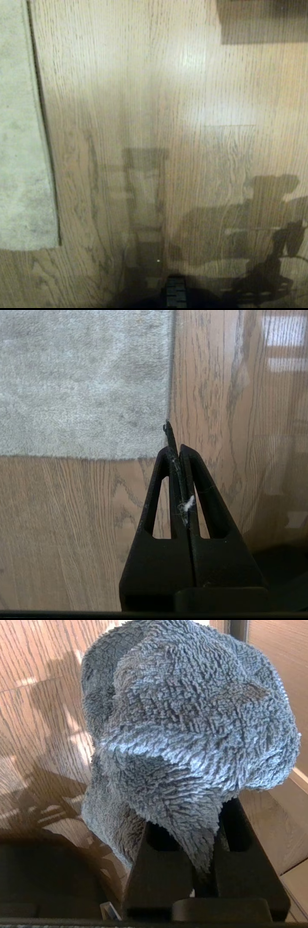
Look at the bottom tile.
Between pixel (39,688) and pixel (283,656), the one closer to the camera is pixel (283,656).
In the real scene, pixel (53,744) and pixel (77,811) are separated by 15.5 centimetres, point to point.
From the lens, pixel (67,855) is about 50.6 centimetres away.
